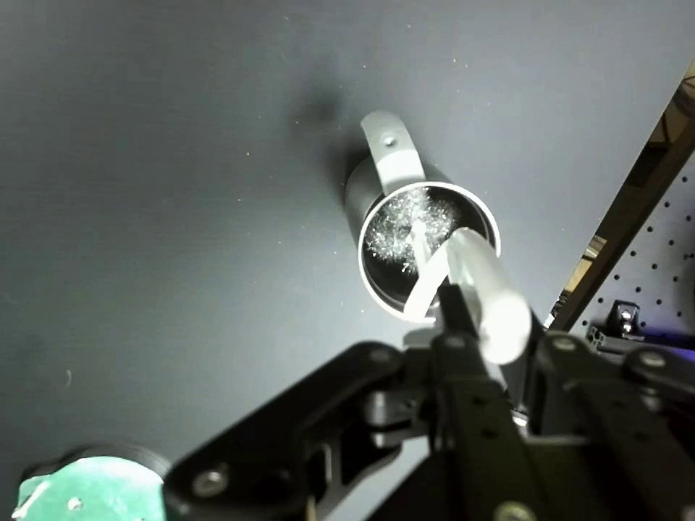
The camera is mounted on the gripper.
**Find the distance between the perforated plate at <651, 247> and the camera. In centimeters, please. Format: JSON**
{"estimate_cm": 54.1}

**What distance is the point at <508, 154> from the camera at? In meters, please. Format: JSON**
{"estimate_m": 0.517}

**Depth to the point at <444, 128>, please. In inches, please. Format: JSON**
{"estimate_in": 20.1}

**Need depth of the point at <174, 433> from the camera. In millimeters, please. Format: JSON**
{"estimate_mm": 593}

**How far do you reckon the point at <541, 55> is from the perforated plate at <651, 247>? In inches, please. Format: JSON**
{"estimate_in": 9.1}

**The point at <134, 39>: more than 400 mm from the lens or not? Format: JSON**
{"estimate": true}

